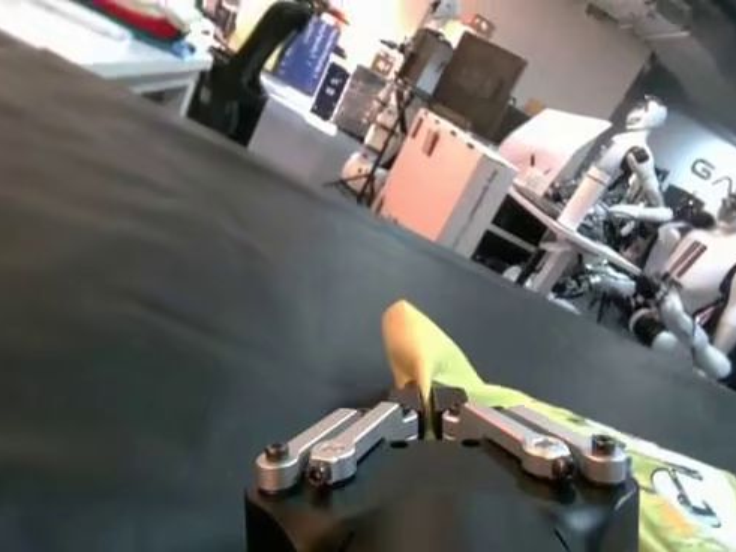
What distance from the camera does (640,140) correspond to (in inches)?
107.35

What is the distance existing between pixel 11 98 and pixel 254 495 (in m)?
0.39

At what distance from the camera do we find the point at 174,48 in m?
0.88

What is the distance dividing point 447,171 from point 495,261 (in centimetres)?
272.6

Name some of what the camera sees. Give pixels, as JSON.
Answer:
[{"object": "shirt", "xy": [664, 512]}]

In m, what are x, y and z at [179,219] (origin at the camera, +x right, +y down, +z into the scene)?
(-0.129, -0.038, 0.347)

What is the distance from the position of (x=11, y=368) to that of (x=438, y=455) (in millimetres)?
157

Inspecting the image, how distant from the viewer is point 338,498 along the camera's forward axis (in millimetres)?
145

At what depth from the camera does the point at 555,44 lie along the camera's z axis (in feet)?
22.17

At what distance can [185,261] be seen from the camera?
305 millimetres

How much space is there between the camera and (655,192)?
8.632ft

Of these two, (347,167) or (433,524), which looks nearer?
(433,524)

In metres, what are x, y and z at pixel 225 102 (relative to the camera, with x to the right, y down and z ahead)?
(-0.493, -0.603, 1.756)

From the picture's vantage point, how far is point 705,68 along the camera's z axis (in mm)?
6296

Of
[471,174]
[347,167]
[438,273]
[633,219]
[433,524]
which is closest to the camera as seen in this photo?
[433,524]

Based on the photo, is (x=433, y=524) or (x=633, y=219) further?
(x=633, y=219)

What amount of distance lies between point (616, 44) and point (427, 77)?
5150 mm

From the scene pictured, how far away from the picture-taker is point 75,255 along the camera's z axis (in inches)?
10.31
